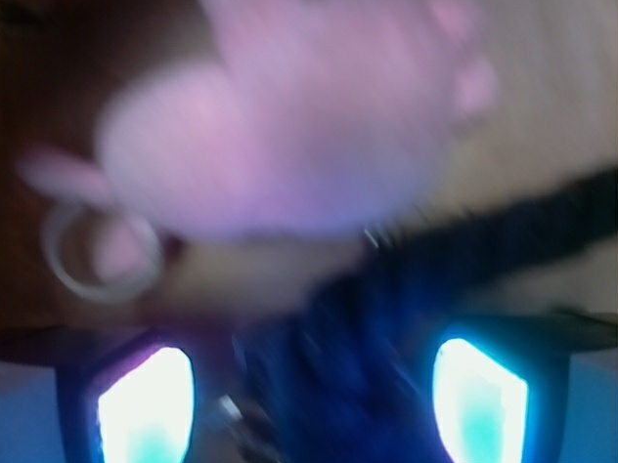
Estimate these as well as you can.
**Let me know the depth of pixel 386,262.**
I'd estimate 0.083m.

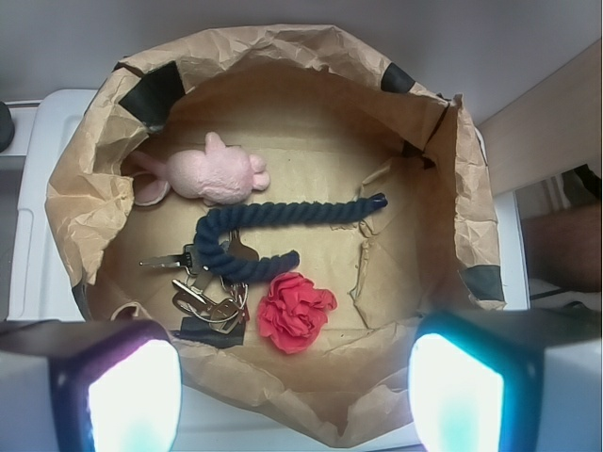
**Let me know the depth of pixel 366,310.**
I'd estimate 0.256m.

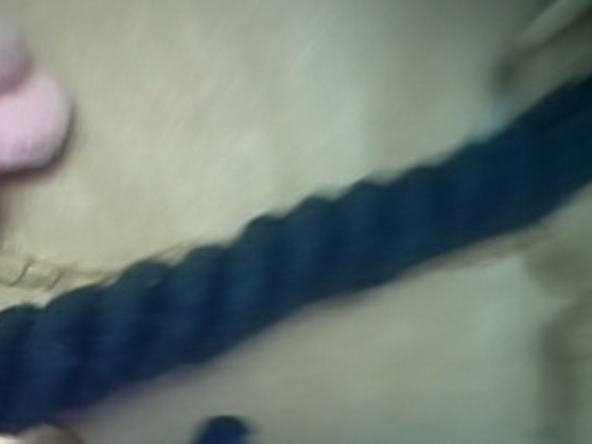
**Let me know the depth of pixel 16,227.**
I'd estimate 0.123m.

